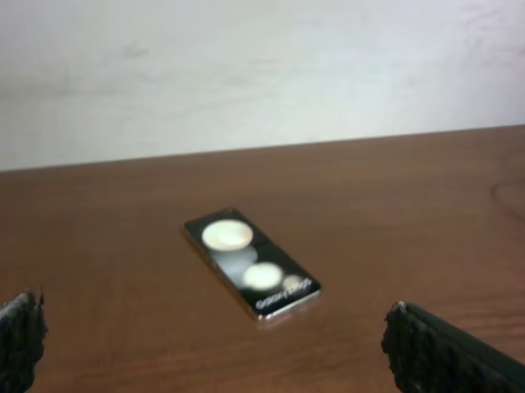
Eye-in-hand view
From the end effector fingertips to the phone at 271,283 it is 26.9 cm.
